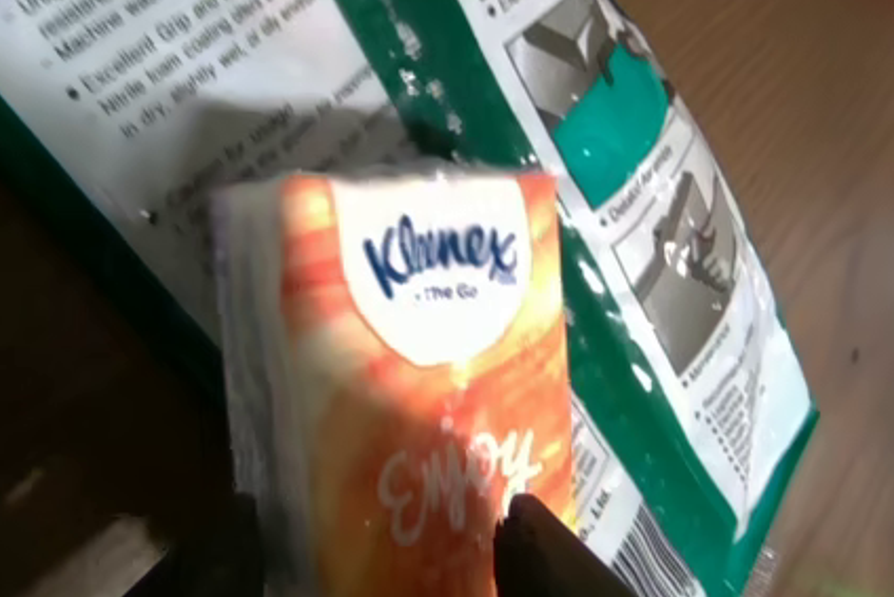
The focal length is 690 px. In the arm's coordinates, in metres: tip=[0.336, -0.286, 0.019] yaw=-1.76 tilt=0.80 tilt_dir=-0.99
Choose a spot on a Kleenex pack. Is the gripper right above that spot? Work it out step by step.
Kleenex pack: at (422, 395)
Going straight down, the gripper lands at: (367, 532)
Offset right in the image ≈ -0.001 m
Offset up in the image ≈ 0.020 m
Image right, in the arm's axes = (cos(yaw), sin(yaw)) = (cos(-1.76), sin(-1.76)) = (-0.188, -0.982)
Image up, in the arm's axes = (-sin(yaw), cos(yaw)) = (0.982, -0.188)
Move = offset right × image right + offset up × image up = -0.001 × (-0.188, -0.982) + 0.020 × (0.982, -0.188) = (0.020, -0.003) m
Goal = tip + move = (0.336, -0.286) + (0.020, -0.003) = (0.356, -0.289) m
Distance to move = √(0.020² + (-0.003)²) = 0.02022 m
Lined up (within 0.02 m)? 0.02022 ≥ 0.02, so no
